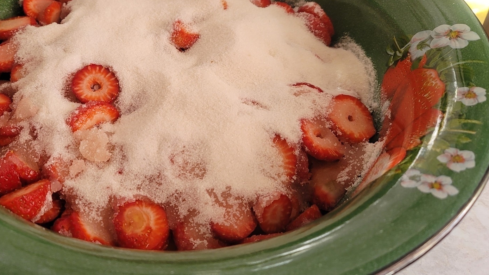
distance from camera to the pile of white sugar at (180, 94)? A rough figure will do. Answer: 0.32 m
